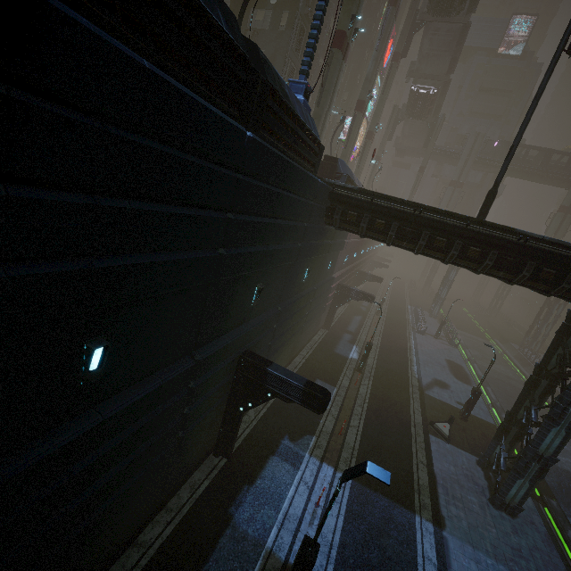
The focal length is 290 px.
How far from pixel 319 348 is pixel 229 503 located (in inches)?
587

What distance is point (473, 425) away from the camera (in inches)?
779

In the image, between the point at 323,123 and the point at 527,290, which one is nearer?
the point at 323,123

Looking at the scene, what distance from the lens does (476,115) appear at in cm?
5897

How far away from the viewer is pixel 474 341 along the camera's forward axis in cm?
4375

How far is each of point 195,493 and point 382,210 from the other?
44.5 feet

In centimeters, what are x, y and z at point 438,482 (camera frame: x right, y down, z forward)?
(756, 972, 1411)

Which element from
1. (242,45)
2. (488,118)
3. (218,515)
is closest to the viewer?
(242,45)

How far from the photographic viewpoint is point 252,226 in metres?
8.05

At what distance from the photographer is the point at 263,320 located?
11867 mm

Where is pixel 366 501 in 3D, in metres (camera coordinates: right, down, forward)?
(3.39, 9.09, 12.00)

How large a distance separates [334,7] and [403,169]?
4523cm

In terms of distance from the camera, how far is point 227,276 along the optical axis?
781cm

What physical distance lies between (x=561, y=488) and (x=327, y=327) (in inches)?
740

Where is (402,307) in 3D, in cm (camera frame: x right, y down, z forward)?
(1917, 357, 4666)

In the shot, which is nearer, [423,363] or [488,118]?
[423,363]

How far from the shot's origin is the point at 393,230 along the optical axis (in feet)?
42.2

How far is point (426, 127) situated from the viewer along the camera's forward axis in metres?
48.2

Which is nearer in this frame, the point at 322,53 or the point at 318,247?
the point at 318,247

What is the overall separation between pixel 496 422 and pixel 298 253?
2293cm

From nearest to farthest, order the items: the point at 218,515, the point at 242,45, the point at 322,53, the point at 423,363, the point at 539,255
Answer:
the point at 242,45, the point at 218,515, the point at 539,255, the point at 423,363, the point at 322,53

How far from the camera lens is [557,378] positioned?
13.9m

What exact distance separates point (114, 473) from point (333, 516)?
28.5 feet
